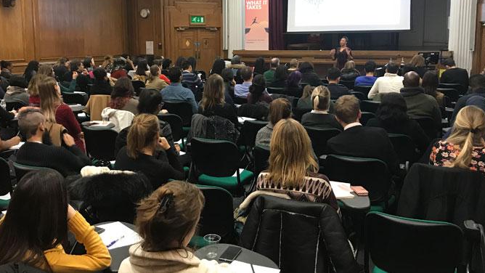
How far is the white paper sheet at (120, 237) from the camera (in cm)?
243.0
